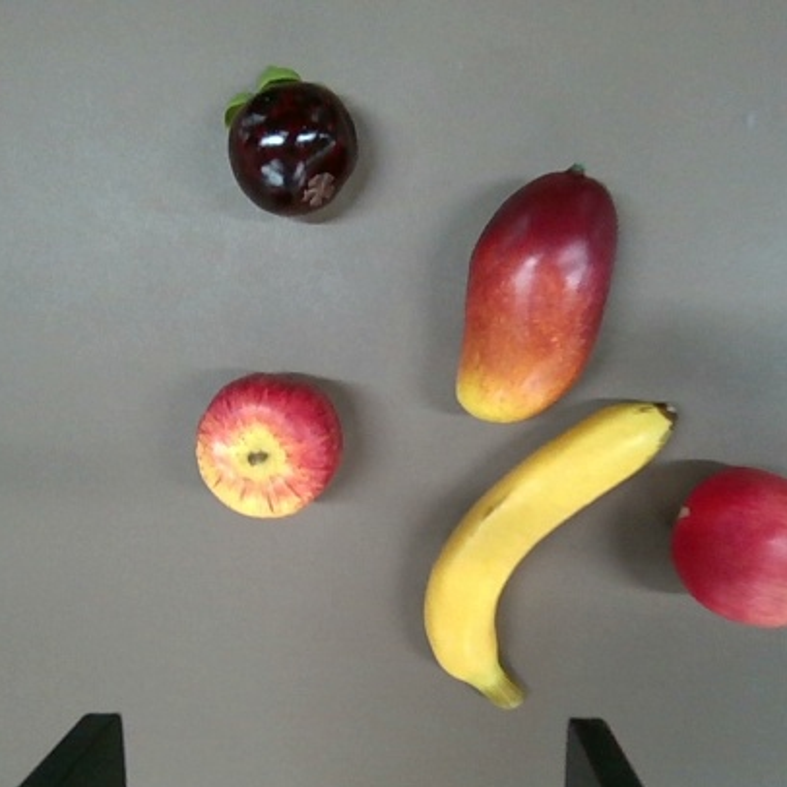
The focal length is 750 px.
Q1. Because of the yellow banana, which side of the frame is the risky lane, right or left?
A1. right

Q2. If the image were flipped top to bottom before planning, on which side, left or right, would the yellow banana appear?
A2. right

